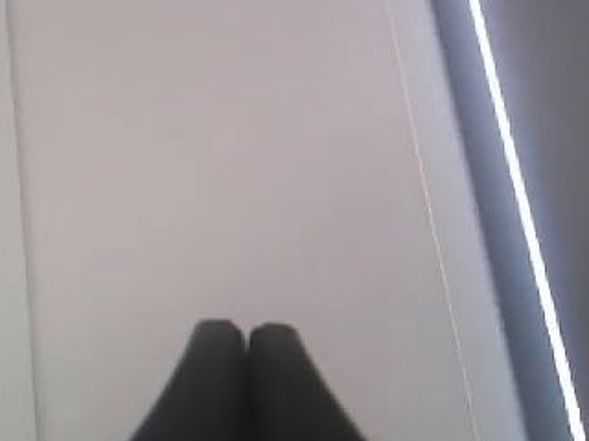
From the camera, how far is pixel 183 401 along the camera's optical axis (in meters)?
0.095

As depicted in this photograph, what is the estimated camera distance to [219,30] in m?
1.035

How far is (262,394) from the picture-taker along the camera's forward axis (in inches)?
3.81

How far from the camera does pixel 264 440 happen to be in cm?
8.8

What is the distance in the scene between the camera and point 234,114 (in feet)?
3.355

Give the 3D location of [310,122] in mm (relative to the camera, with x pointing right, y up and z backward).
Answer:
(18, 114, -1047)

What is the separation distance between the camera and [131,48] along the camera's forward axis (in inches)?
39.35

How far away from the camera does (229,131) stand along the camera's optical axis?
1017mm

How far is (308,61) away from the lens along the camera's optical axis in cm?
106.0

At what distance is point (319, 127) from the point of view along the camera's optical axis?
1.049 m
